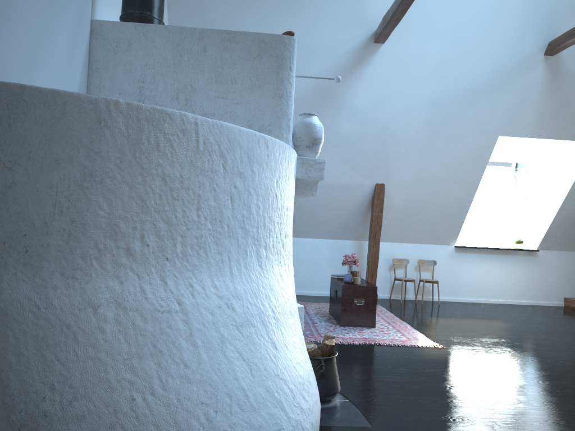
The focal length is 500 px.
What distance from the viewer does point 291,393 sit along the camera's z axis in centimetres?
192

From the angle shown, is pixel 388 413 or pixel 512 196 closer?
pixel 388 413

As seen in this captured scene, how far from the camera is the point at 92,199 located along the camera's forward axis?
1.67 meters

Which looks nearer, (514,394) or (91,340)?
(91,340)

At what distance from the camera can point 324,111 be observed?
6.82 metres

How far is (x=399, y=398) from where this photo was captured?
3500 millimetres

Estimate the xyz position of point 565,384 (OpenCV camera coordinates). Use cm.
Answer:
(226, 137, 404)

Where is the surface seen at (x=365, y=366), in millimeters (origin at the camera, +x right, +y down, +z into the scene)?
(668, 1294, 4275)

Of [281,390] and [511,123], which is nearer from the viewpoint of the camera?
[281,390]

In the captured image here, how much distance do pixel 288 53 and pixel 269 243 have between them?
127 cm

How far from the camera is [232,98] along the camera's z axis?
2912 millimetres

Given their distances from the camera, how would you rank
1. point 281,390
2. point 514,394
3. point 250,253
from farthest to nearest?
point 514,394, point 250,253, point 281,390

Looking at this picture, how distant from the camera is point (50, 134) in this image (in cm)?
161

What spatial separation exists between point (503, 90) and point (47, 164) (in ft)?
21.0

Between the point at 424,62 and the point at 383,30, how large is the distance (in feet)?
2.94

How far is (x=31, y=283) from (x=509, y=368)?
4.14m

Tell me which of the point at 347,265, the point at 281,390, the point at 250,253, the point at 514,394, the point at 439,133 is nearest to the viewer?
the point at 281,390

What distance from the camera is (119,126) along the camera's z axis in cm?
171

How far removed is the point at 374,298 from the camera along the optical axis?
591cm

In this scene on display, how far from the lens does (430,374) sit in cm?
414

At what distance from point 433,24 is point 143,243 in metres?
5.45

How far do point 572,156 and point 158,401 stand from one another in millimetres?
7946

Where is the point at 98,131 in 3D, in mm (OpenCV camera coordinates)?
(-635, -282, 1674)
